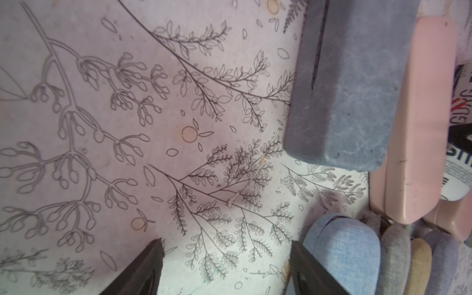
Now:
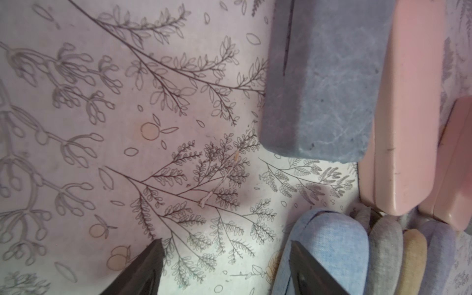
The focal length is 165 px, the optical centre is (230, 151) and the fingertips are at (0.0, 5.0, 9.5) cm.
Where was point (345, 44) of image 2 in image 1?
[371, 64]
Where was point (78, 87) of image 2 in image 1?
[132, 92]
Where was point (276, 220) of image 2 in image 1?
[293, 223]
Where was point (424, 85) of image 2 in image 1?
[436, 102]
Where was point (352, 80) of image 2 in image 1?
[375, 96]
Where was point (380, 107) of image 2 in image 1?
[396, 121]
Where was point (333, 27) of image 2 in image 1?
[362, 49]
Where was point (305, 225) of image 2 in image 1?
[322, 229]
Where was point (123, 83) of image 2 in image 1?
[170, 90]
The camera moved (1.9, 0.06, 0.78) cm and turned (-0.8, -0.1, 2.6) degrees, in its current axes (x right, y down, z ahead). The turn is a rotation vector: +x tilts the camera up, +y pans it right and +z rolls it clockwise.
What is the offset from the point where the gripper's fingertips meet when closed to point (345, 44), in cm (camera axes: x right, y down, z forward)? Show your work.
Same point in image 1: (371, 64)
Lens distortion: small
Corrected for the turn = (371, 64) rotated by (0.8, 0.1, -2.6) degrees = (368, 55)
Parallax in x = 368 - 345 = 23 px
Pixels from centre = 368 - 230 = 138 px
Depth = (focal length × move right - pixels from centre × move ahead) / parallax = (165 × 1.9 - 138 × 0.78) / 23 = (313.5 - 107.64) / 23 = 205.86 / 23 = 9.0 cm
Right of the camera ≈ 6.2 cm
Down from the camera ≈ -5.5 cm
Offset = (right, down, depth) - fingertips = (6.2, -5.5, 9.0) - (0.0, 5.0, 9.5) = (6.2, -10.5, -0.5) cm
Would closing now pinch that exact spot? no
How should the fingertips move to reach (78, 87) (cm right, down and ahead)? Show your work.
Same point in image 1: (132, 92)
Lens distortion: small
Corrected for the turn = (132, 92) rotated by (0.8, 0.1, -2.6) degrees = (129, 94)
Parallax in x = 129 - 78 = 51 px
Pixels from centre = 129 - 230 = -101 px
Depth = (focal length × move right - pixels from centre × move ahead) / parallax = (165 × 1.9 - (-101) × 0.78) / 51 = (313.5 - (-78.78)) / 51 = 392.28 / 51 = 7.7 cm
Right of the camera ≈ -7.1 cm
Down from the camera ≈ -2.8 cm
Offset = (right, down, depth) - fingertips = (-7.1, -2.8, 7.7) - (0.0, 5.0, 9.5) = (-7.1, -7.8, -1.8) cm
Would closing now pinch that exact spot? no
